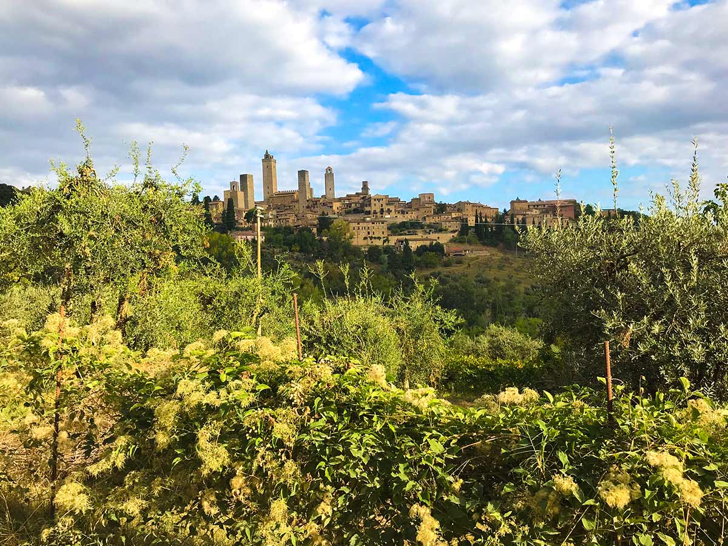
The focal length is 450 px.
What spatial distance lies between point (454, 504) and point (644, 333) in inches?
156

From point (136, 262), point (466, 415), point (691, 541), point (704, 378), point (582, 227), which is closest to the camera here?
point (691, 541)

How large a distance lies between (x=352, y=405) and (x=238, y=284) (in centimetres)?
763

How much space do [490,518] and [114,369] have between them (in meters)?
2.73

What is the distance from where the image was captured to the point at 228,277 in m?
11.9

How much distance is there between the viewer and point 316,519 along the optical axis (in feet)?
8.13

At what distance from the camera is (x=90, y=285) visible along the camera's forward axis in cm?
754

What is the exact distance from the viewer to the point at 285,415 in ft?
8.30

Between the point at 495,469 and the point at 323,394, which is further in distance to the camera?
the point at 323,394

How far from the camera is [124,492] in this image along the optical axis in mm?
2850

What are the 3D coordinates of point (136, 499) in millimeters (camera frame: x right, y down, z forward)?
(-1380, 1373, 2752)

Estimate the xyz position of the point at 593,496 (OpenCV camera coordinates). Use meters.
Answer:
(0.95, 0.92, 1.87)

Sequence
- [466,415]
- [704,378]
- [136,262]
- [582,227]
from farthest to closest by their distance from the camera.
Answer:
1. [136,262]
2. [582,227]
3. [704,378]
4. [466,415]

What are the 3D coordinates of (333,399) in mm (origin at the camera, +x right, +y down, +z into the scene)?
(-170, 716, 2572)

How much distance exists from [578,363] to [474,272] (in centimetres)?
4391

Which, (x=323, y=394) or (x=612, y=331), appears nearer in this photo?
(x=323, y=394)

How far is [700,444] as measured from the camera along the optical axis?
74.5 inches

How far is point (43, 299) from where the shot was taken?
10562mm

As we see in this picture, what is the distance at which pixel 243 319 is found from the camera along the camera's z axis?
9477 mm

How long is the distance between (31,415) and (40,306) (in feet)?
26.0

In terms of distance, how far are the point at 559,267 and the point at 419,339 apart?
6.10m

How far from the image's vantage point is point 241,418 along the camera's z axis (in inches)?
99.7

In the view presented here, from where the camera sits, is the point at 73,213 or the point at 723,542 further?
the point at 73,213
